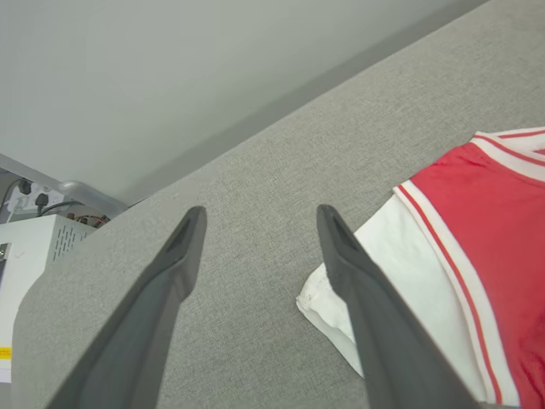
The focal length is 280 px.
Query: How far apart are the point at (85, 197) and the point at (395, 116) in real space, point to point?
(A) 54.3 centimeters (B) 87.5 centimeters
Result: A
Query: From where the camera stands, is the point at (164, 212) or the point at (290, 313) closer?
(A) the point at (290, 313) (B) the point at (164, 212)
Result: A
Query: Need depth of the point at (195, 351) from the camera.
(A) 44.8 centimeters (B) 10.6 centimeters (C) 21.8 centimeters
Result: C
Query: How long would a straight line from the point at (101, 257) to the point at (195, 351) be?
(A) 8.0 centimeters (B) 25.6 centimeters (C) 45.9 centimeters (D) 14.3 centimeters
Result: D
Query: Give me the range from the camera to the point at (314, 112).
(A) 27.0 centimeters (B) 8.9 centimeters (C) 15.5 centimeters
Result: A
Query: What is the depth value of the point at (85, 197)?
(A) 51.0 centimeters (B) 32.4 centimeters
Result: A
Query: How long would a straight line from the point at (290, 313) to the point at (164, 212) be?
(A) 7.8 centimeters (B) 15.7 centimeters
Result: B
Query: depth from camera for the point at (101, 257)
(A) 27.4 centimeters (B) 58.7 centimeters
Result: A
